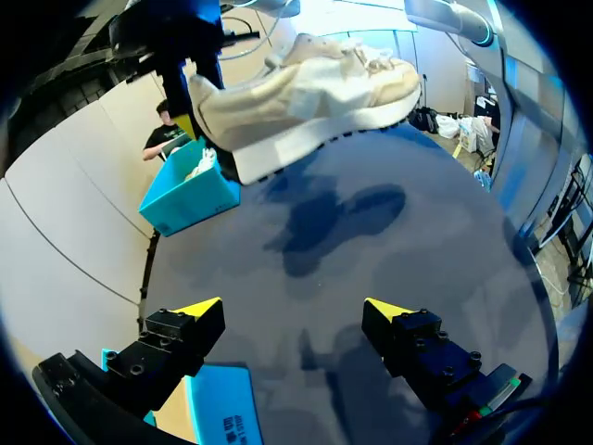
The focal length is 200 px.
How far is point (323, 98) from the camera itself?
0.14 meters

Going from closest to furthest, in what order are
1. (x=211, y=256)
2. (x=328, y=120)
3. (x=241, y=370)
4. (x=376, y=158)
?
(x=328, y=120)
(x=241, y=370)
(x=211, y=256)
(x=376, y=158)

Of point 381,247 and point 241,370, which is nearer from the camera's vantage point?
point 241,370

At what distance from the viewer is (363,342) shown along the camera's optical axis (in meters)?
0.25

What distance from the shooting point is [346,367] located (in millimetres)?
231

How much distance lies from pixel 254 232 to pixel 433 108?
277.2cm

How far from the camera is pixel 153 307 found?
399mm

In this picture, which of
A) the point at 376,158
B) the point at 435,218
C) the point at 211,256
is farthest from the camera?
the point at 376,158

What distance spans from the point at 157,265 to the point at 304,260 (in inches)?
18.33

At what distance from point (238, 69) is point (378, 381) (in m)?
2.63

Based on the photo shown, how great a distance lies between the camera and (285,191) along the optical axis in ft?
1.66

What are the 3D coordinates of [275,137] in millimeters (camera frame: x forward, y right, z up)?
(161, -17, 79)

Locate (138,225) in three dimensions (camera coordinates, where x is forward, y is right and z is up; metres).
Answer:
(1.669, -1.727, 0.019)

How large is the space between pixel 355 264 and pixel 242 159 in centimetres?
26.0

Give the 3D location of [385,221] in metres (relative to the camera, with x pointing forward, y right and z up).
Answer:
(0.365, 0.184, 0.013)

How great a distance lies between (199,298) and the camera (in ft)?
1.24

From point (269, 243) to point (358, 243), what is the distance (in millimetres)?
185

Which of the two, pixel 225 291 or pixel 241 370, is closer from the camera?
pixel 241 370

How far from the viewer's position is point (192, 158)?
73.0 cm

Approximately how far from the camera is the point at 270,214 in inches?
18.51

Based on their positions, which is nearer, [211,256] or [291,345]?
[291,345]

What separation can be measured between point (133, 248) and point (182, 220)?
5.430 feet

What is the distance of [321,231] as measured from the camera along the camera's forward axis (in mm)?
396
